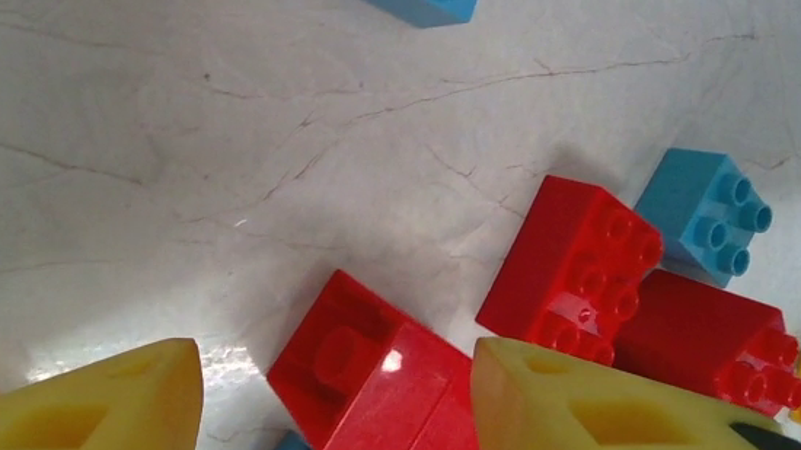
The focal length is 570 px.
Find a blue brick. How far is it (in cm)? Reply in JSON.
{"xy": [707, 210], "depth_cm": 17.1}
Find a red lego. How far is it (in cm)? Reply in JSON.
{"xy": [373, 388], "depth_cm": 11.1}
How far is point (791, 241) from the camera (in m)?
0.23
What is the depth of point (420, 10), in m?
0.13
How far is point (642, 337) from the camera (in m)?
0.17
